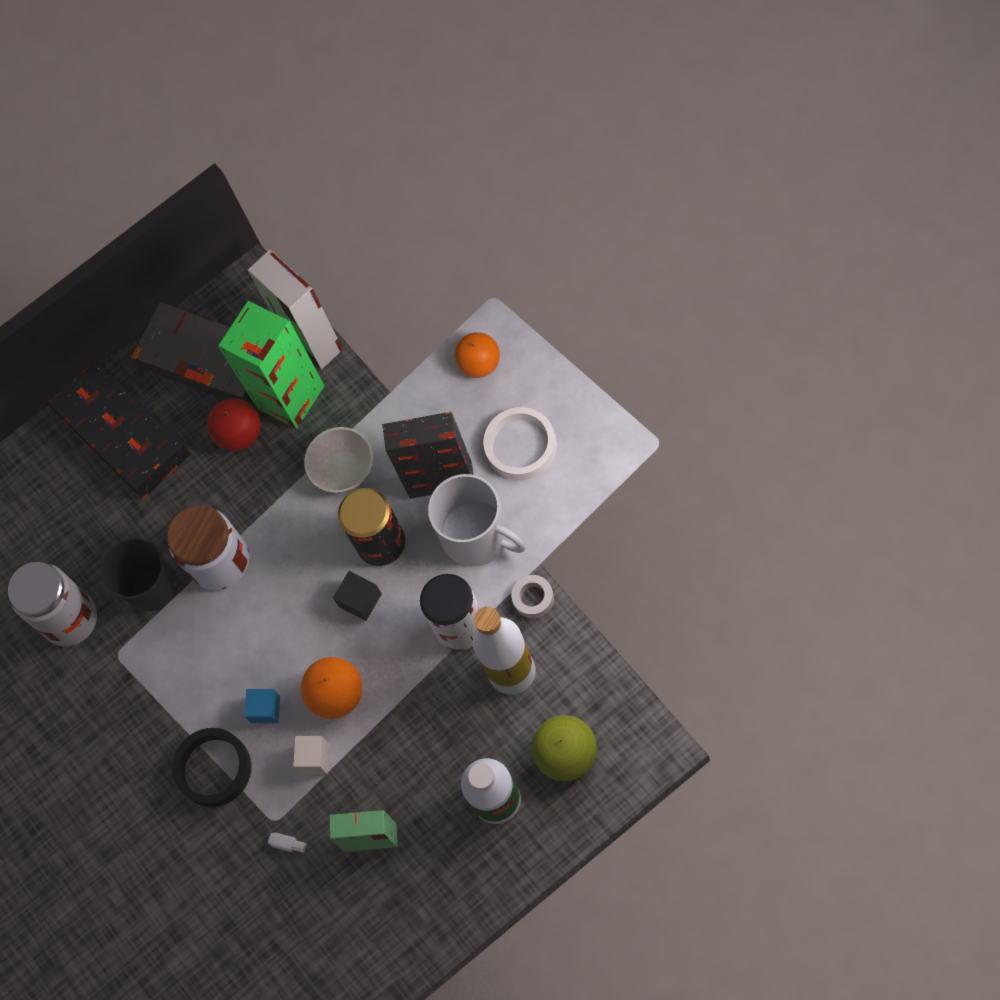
distance from camera to the bottle seen at <491, 791> - 2.4 meters
depth order pixel <982, 335> vs the box seen at <363, 831> - farther - pixel <982, 335>
depth to pixel <511, 796> - 2.5 meters
pixel <178, 338> depth - 2.8 meters
Euclidean the box seen at <363, 831>–pixel <490, 485> - 0.5 meters
depth of pixel <329, 671> - 2.6 meters
